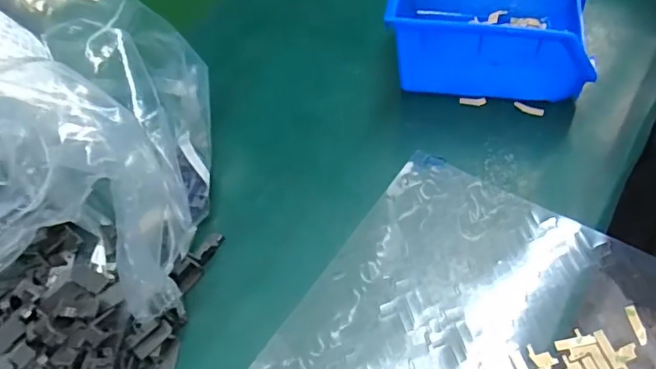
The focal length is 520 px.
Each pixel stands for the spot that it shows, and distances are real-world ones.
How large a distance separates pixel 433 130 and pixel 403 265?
107 mm

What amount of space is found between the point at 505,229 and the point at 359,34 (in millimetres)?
199

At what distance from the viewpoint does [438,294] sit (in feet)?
0.968

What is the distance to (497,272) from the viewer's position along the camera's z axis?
11.60 inches

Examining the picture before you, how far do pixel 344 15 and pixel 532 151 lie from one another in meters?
0.190

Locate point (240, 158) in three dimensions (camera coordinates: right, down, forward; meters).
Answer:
(-0.057, -0.017, 0.372)

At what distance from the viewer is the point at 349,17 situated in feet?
1.397

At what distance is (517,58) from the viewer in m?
0.322

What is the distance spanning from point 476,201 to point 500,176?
0.026 m

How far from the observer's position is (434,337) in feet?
0.922

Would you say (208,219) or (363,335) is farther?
(208,219)

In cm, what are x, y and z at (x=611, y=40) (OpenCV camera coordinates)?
(22.3, -11.3, 38.3)

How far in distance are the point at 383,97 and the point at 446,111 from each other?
0.159ft

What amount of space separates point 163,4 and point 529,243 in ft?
1.125

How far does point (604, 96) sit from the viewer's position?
0.353m

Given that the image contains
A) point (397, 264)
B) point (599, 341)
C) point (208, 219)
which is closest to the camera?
point (599, 341)

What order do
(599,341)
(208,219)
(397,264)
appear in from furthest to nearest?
1. (208,219)
2. (397,264)
3. (599,341)

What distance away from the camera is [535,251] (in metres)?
0.293

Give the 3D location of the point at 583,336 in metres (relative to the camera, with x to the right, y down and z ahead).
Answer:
(0.139, 0.083, 0.261)

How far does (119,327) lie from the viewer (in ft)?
0.967

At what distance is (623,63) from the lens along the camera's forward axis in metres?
0.365
